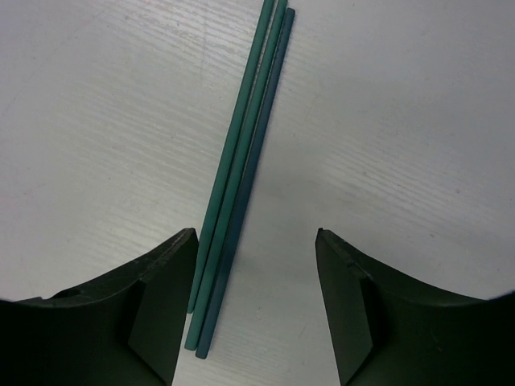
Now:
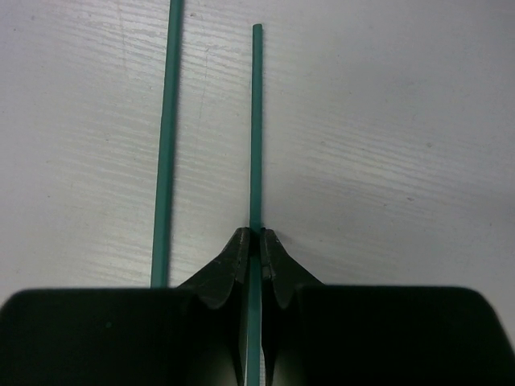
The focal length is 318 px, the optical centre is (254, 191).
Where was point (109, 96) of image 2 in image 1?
[181, 99]
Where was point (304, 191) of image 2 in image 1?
[340, 213]
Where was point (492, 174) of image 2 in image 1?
[508, 226]
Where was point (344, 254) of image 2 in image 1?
hidden
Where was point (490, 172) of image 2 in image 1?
[507, 224]
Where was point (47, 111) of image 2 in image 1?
[122, 102]
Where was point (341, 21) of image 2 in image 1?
[402, 69]
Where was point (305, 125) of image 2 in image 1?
[352, 155]
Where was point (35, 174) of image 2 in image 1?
[101, 157]
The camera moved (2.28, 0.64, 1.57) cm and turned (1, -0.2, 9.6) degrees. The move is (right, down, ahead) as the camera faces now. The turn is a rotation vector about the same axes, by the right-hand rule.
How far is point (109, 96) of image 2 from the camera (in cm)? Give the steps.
Same point in image 1: (181, 99)
Lens distortion: small
Corrected for the turn = (181, 99) rotated by (-1, 0.2, -9.6) degrees = (169, 118)
Disparity in x = 169 - 109 = 60 px
Pixels from centre = 169 - 254 = -85 px
Depth = (focal length * move right - pixels from centre * move ahead) / disparity = (318 * 2.28 - (-85) * 1.57) / 60 = (725.04 - (-133.45)) / 60 = 858.49 / 60 = 14.3 cm
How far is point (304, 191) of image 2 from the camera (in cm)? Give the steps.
Same point in image 1: (340, 213)
Lens distortion: small
Corrected for the turn = (340, 213) rotated by (-1, 0.2, -9.6) degrees = (344, 204)
Disparity in x = 344 - 304 = 40 px
Pixels from centre = 344 - 254 = 90 px
Depth = (focal length * move right - pixels from centre * move ahead) / disparity = (318 * 2.28 - 90 * 1.57) / 40 = (725.04 - 141.3) / 40 = 583.74 / 40 = 14.6 cm
